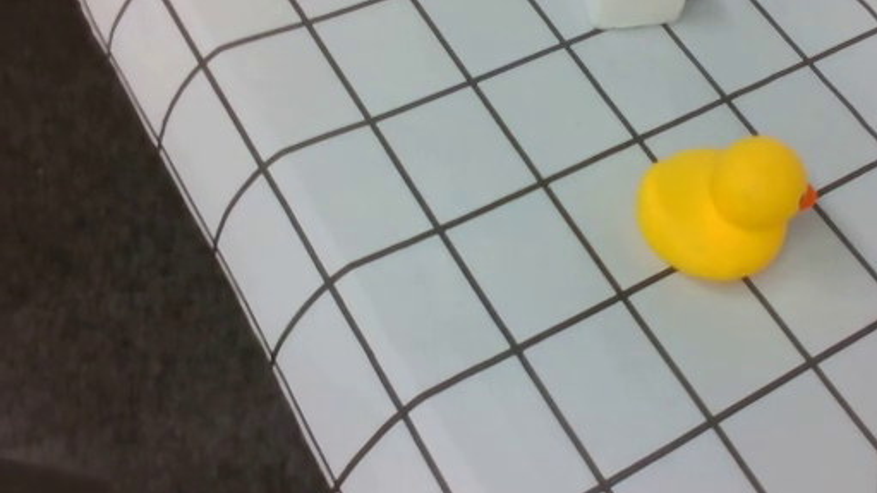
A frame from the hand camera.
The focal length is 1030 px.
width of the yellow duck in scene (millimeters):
55
